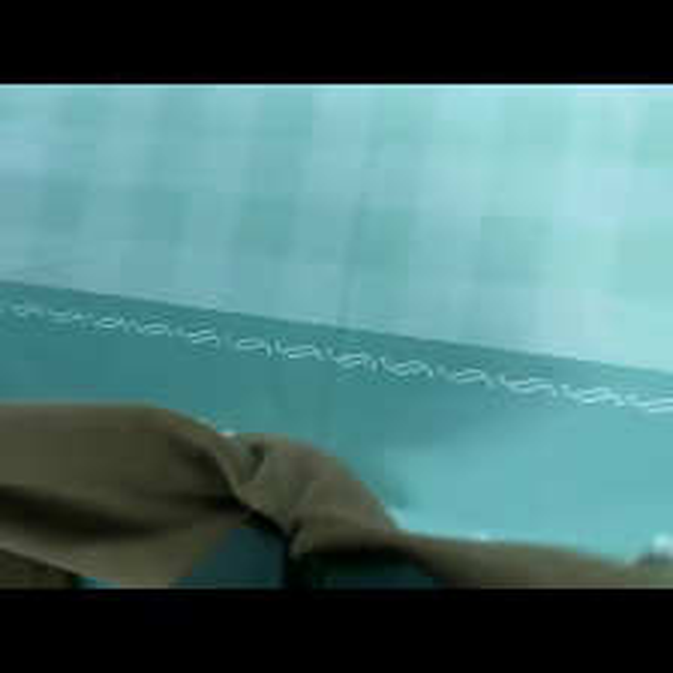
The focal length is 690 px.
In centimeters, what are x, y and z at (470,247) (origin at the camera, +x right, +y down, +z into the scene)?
(11.2, -7.9, 43.3)

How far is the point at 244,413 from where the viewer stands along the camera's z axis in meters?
0.46

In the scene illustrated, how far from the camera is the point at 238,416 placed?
462mm

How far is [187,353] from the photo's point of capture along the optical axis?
477 mm

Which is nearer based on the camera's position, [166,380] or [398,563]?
[398,563]

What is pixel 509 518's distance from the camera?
0.41 meters

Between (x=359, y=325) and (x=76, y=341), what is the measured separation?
20.6cm

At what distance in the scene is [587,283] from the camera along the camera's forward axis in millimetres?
411

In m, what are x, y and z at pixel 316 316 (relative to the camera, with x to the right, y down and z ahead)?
(0.016, -0.038, 0.455)

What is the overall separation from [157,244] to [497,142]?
0.24m

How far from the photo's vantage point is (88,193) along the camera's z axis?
510 millimetres

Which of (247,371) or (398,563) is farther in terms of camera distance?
(247,371)

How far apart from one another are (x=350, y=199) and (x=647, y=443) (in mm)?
235

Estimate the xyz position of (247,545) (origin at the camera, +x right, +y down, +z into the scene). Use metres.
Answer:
(-0.010, 0.038, 0.151)

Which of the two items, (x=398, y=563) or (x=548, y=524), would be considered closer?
(x=398, y=563)

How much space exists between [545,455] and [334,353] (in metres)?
0.14

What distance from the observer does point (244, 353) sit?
46.6 centimetres

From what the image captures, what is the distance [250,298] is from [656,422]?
259 mm

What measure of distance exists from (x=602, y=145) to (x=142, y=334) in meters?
0.32

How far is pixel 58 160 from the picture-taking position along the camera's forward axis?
520 millimetres

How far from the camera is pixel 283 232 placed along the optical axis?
468 millimetres
